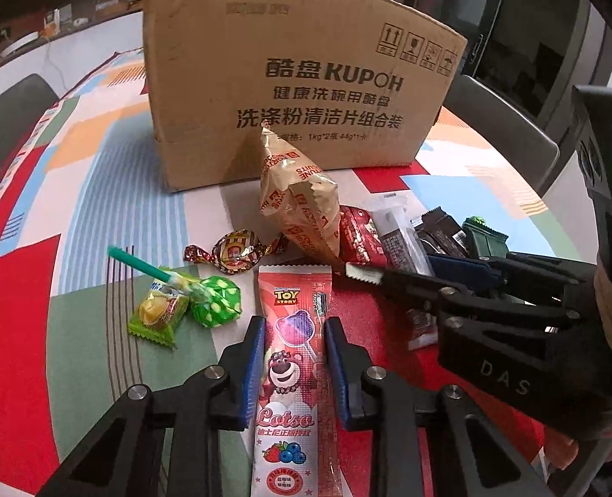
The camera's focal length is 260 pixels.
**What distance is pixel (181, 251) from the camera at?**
14.5 cm

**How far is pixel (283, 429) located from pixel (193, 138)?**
16.5 cm

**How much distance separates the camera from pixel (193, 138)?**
14.1 cm

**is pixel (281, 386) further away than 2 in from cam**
yep

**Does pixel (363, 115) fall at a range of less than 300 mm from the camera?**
yep

